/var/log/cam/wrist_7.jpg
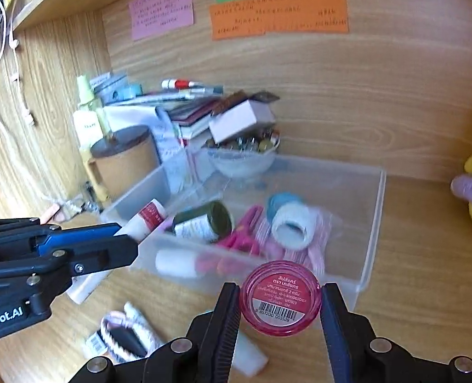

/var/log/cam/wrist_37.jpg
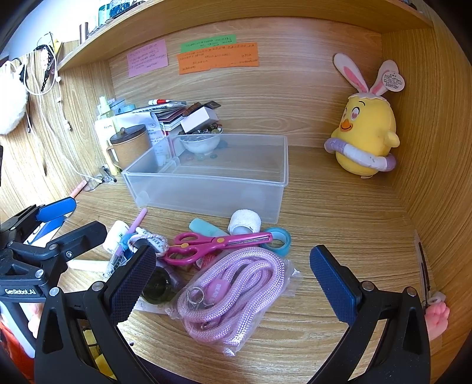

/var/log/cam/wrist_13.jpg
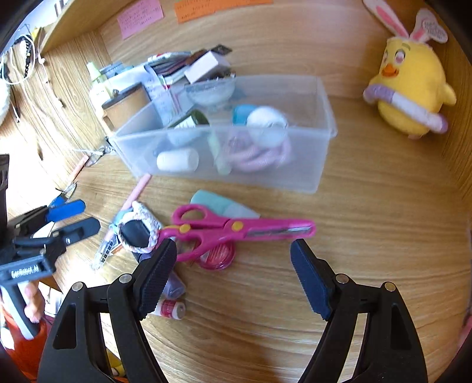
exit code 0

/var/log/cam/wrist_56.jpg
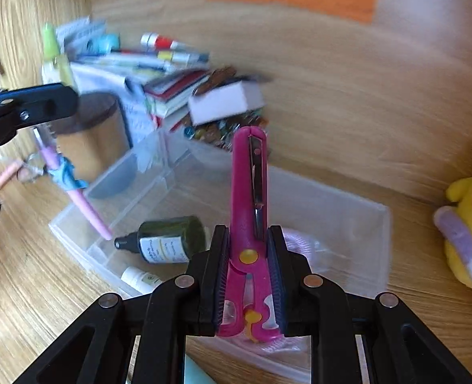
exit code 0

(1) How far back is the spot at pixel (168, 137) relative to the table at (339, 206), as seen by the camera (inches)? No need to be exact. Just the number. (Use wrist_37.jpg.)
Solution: 4
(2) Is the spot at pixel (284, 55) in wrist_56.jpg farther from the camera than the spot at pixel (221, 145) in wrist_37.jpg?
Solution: no
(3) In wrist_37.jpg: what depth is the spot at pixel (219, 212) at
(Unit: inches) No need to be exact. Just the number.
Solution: 11
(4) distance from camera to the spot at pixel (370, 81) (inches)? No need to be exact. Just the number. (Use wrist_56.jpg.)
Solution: 9
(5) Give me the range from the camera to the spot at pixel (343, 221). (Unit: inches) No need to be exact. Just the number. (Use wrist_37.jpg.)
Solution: 9
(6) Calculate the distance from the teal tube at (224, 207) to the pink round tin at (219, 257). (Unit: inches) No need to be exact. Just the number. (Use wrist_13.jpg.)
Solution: 2
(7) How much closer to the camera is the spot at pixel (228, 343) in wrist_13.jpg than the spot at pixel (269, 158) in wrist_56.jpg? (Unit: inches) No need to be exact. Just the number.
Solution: 10
